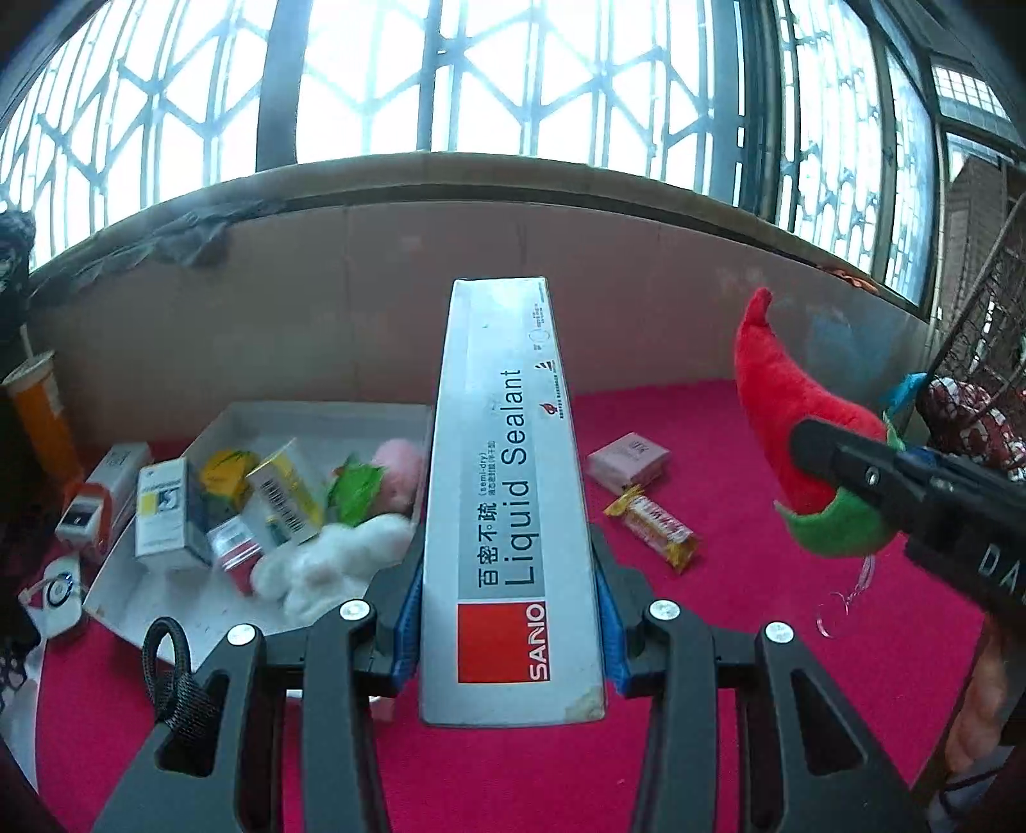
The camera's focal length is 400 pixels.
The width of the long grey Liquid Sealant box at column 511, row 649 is 0.041 meters.
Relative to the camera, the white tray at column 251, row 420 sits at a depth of 0.380 meters.
